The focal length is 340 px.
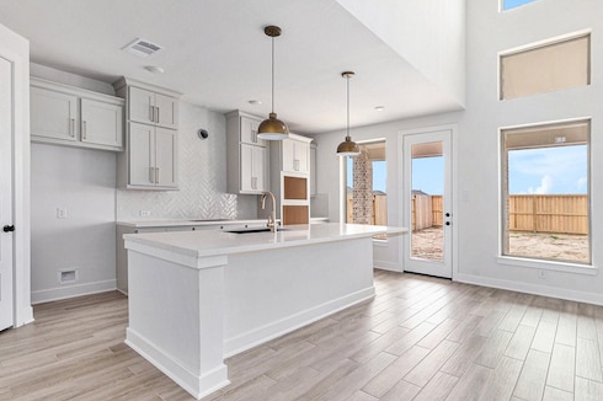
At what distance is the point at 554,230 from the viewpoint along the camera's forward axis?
438cm

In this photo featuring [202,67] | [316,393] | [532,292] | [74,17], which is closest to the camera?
[316,393]

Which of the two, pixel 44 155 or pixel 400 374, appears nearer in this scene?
pixel 400 374

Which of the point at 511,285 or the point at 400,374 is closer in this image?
the point at 400,374

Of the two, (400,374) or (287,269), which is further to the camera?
(287,269)

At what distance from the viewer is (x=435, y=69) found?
155 inches

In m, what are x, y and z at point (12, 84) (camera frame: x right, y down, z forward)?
(-2.52, -1.01, 2.95)

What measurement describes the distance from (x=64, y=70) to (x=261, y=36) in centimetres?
244

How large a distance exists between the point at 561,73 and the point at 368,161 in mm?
2901

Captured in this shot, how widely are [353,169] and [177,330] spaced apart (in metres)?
4.73

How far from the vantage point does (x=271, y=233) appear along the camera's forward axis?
2.95m

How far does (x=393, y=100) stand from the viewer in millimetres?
4564

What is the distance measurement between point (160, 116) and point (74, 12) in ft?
5.63

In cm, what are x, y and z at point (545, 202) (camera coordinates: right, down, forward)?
(321, 3, 444)

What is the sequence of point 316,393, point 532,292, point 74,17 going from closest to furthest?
point 316,393 < point 74,17 < point 532,292

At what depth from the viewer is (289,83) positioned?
3952 millimetres

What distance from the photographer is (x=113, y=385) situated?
2047mm

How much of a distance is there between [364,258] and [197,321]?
92.8 inches

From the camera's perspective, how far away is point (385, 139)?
5.76m

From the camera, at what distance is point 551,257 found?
4.34 m

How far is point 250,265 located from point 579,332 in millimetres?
2967

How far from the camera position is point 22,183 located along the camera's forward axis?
3058 mm

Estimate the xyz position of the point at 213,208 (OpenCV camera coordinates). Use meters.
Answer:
(-1.37, 0.13, 5.21)
